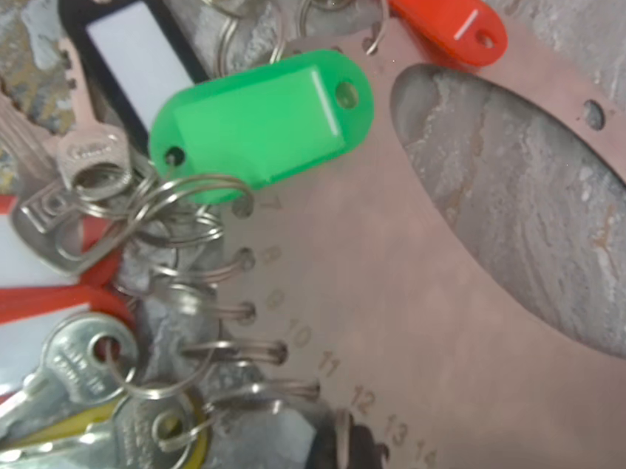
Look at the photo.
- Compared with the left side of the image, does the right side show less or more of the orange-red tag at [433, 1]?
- More.
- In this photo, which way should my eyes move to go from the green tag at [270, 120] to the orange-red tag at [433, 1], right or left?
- Right.
